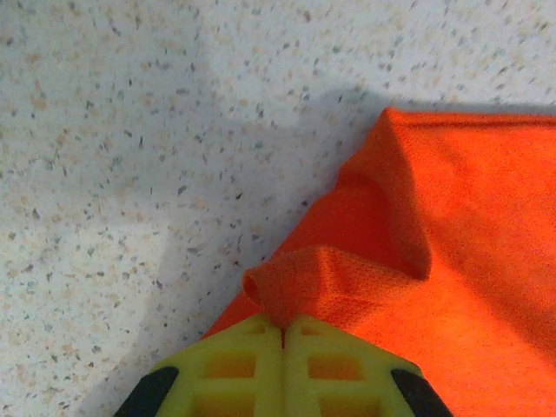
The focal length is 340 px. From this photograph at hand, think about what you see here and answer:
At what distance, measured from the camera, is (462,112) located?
0.498 ft

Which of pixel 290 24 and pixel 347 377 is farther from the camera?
pixel 290 24

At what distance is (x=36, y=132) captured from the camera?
133mm

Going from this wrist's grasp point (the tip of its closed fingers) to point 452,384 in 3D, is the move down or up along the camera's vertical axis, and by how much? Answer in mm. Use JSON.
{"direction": "down", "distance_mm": 42}

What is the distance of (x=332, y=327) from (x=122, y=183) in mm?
103

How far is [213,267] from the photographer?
14.2 cm

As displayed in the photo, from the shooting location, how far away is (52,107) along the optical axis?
13.3 centimetres

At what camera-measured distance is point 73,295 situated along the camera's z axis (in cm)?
13.7

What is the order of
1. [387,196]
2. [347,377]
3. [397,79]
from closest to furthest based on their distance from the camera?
[347,377], [387,196], [397,79]

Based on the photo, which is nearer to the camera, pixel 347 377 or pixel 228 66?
pixel 347 377

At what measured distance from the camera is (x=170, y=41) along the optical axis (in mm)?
137

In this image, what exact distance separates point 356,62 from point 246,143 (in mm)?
60

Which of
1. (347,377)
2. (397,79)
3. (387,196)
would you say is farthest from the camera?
(397,79)

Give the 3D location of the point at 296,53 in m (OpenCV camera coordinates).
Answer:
(0.008, -0.066, 0.143)

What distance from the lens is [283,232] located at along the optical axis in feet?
0.476

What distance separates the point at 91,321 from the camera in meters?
0.138

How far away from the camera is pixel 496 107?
6.04 inches

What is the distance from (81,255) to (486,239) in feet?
0.565

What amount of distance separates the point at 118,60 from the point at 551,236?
7.95 inches

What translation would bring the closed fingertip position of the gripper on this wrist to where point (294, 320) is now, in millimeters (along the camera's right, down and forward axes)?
(3, -6, -9)

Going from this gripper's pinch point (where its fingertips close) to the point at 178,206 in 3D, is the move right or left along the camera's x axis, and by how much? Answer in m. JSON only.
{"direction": "left", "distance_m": 0.042}

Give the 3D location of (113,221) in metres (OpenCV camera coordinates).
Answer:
(-0.067, 0.006, 0.138)

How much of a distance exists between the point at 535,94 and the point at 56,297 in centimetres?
22.9

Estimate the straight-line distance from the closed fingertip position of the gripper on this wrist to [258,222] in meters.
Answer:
0.059

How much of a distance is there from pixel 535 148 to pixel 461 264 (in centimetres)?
6.4

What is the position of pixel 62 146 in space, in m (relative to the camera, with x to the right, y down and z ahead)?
(-0.087, -0.025, 0.134)
